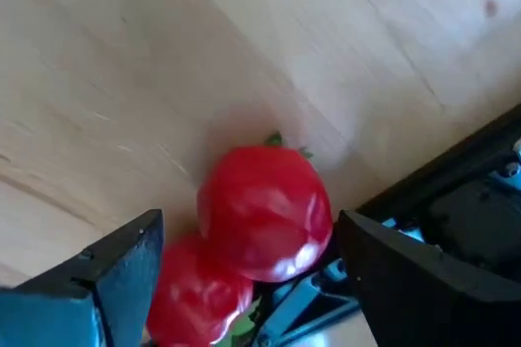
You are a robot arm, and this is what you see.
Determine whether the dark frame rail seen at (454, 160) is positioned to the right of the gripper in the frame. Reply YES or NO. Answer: YES
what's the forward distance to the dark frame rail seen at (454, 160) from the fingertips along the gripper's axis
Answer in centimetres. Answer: roughly 6.4 centimetres
